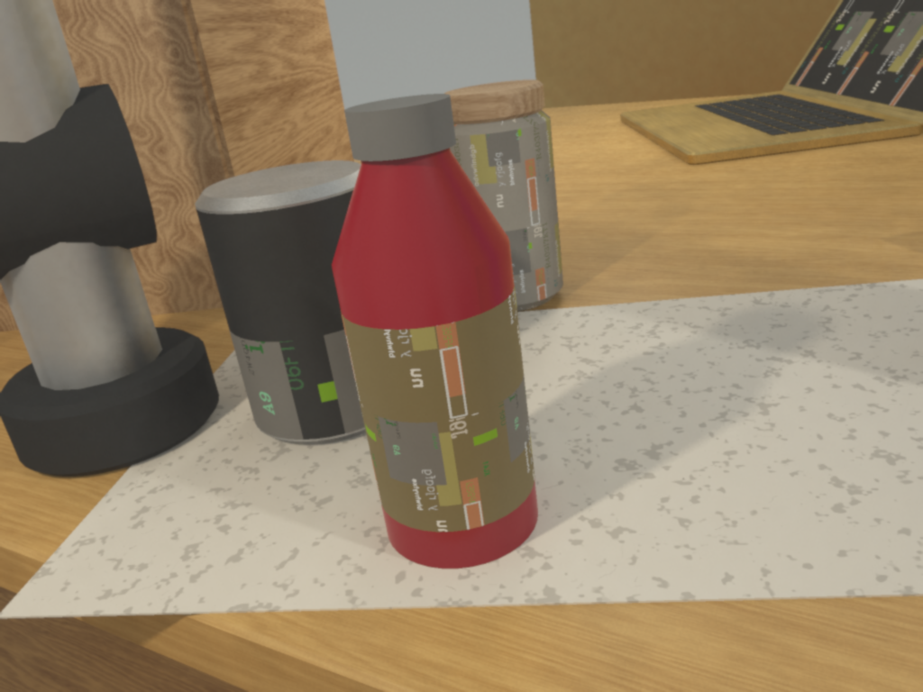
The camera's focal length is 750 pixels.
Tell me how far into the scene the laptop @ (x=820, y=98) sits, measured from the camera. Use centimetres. approx. 91.5 cm
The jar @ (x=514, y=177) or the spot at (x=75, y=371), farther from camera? the jar @ (x=514, y=177)
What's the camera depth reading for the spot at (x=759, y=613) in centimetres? approx. 21.2 cm
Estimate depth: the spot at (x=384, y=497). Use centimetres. approx. 24.9 cm
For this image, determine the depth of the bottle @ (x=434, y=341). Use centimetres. approx. 21.2 cm
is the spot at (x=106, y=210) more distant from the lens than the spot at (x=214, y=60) no
